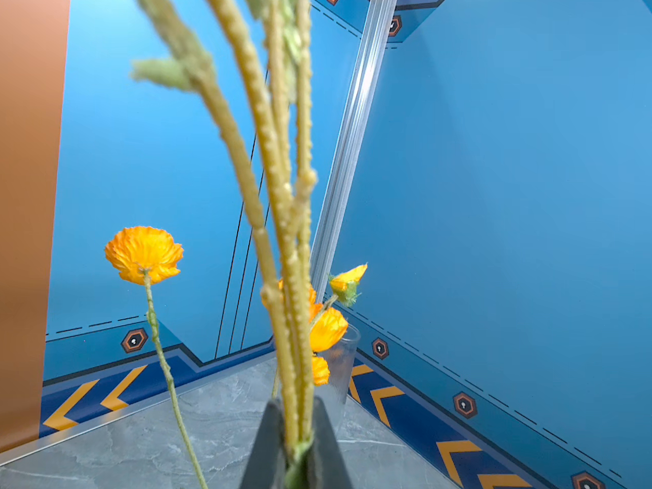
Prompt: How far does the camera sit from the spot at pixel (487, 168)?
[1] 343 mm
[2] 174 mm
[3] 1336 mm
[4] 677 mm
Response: [4]

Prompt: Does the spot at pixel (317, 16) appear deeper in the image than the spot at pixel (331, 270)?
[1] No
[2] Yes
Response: [1]

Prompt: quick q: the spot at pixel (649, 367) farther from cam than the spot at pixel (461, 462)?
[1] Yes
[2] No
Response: [2]

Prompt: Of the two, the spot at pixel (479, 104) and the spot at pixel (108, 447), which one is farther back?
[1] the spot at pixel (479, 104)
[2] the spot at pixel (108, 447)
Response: [1]

